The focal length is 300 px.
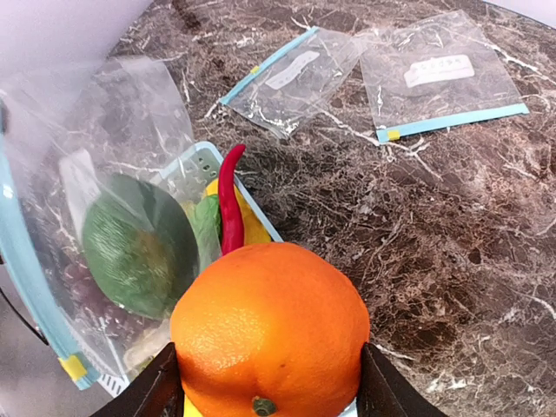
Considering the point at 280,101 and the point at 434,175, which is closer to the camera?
the point at 434,175

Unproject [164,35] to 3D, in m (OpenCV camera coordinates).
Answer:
(-0.227, -0.375, 0.540)

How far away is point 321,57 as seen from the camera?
1.240ft

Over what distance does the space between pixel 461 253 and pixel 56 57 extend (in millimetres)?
857

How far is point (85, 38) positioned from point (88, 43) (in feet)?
0.049

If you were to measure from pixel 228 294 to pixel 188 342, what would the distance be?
0.066ft

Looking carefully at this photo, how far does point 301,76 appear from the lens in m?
0.371

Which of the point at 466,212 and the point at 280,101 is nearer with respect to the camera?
the point at 466,212

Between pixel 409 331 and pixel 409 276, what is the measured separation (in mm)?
56

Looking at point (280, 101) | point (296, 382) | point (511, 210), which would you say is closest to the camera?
point (296, 382)

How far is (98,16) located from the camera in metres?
0.565

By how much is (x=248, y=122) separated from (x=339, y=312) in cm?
34.0

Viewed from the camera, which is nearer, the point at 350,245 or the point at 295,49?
the point at 350,245

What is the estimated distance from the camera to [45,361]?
0.378 meters

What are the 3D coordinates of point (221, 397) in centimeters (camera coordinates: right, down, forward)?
(-1.4, 5.6, 7.6)

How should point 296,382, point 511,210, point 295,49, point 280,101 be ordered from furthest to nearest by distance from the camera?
1. point 295,49
2. point 280,101
3. point 511,210
4. point 296,382

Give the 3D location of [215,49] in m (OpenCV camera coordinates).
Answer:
(-0.095, -0.279, 0.466)

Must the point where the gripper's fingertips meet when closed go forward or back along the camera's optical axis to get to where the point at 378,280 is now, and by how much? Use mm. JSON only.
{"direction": "forward", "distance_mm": 192}

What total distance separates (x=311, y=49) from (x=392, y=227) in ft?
0.923

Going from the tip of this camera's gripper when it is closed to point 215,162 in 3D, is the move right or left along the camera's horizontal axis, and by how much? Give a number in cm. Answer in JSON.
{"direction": "left", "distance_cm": 5.8}

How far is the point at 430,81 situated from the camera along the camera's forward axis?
32.3 cm

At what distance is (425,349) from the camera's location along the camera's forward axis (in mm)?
249

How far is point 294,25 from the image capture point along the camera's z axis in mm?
432

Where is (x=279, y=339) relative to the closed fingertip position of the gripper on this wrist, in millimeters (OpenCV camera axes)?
(2, -15, -15)

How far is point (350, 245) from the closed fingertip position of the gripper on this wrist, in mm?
228

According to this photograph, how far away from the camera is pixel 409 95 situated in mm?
329

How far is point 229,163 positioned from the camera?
0.865ft
